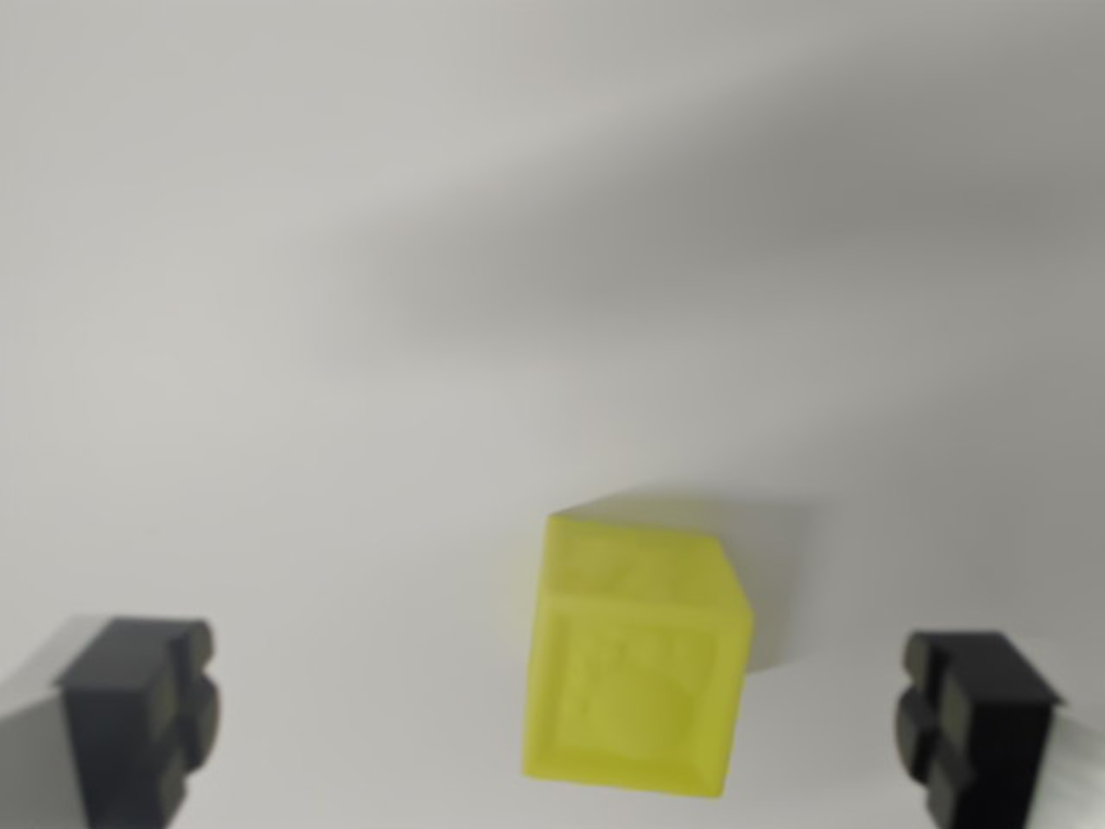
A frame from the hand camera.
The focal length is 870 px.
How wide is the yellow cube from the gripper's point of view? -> 0.055 m
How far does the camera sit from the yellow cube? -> 0.223 m
